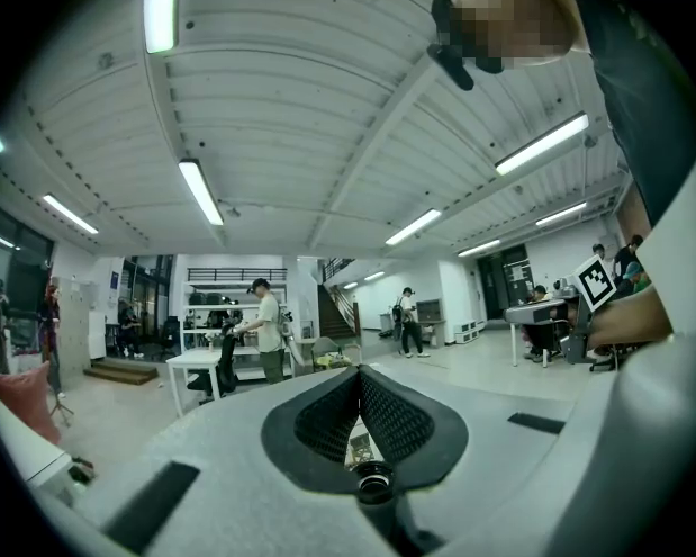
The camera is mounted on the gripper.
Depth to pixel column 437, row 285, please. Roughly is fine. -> 4.3 metres
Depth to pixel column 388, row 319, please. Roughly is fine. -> 5.4 metres
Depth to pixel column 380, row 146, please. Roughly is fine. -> 1.6 metres
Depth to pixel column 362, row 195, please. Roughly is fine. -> 2.4 metres
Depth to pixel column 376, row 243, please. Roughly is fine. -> 4.3 metres
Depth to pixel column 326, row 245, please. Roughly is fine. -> 4.1 metres
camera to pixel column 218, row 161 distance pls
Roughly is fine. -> 1.4 metres
